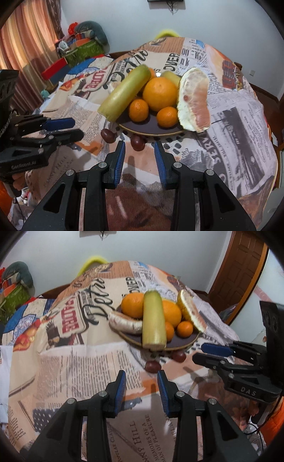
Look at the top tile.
In reality, the long gourd at <124, 93> is 32 mm wide.
From where the picture was taken, the long gourd at <124, 93> is about 157 mm away.
The desk at <231, 124> has a depth from the camera of 151 mm.
